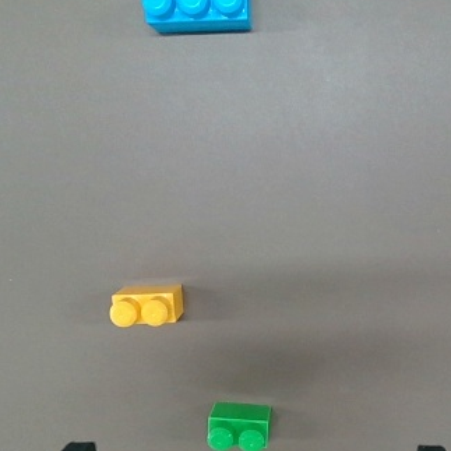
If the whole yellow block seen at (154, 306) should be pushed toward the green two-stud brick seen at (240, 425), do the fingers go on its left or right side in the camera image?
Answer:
left
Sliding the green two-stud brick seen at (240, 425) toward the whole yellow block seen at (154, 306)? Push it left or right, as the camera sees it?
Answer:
left
